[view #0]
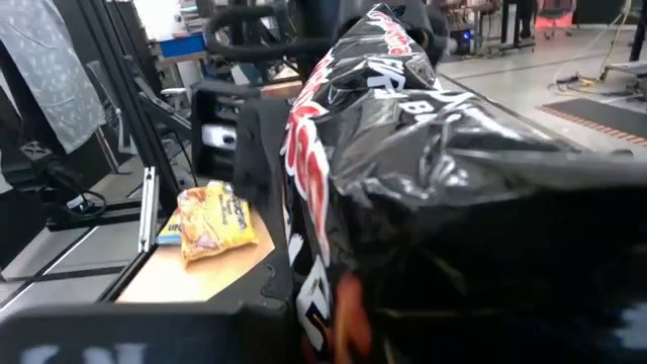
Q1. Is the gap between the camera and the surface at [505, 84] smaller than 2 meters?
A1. Nope

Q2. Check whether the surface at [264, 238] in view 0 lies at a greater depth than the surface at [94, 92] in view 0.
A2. Nope

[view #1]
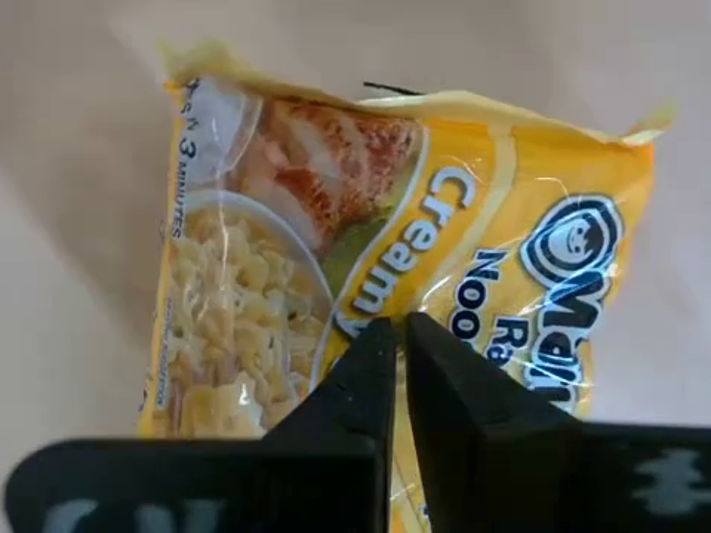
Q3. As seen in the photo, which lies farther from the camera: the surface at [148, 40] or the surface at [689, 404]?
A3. The surface at [689, 404]

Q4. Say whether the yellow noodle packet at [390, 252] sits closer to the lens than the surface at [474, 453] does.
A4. Nope

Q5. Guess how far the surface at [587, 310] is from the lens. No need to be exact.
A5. ~0.1 meters

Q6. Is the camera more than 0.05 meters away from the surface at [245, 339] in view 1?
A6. Yep

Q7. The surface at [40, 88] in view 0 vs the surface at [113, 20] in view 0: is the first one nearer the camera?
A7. Nope

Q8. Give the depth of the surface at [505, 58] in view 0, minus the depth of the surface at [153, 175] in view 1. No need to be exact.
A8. 5.1 meters

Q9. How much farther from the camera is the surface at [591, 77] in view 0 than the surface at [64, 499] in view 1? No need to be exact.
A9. 3.6 meters

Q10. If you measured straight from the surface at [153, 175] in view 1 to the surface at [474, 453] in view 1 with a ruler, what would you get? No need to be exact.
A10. ~0.1 meters

